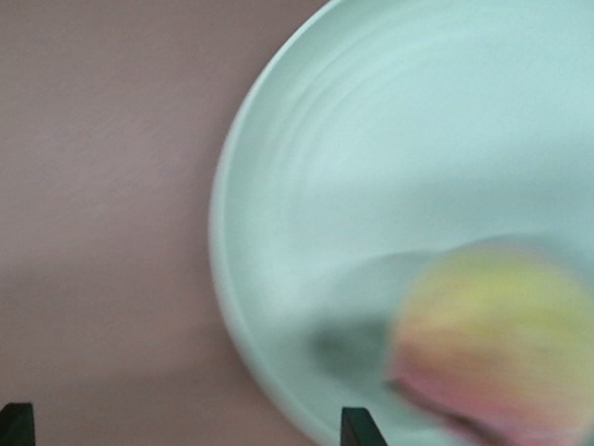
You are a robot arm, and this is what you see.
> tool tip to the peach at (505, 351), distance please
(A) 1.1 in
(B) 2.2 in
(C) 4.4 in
C
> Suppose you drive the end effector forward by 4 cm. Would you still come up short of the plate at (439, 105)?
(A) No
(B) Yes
B
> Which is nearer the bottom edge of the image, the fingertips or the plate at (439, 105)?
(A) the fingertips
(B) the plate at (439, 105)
A
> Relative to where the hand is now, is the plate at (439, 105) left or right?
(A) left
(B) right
B
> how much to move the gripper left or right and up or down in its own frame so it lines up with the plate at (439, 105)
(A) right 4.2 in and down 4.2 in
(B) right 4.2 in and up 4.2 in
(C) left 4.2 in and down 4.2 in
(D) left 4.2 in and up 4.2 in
B
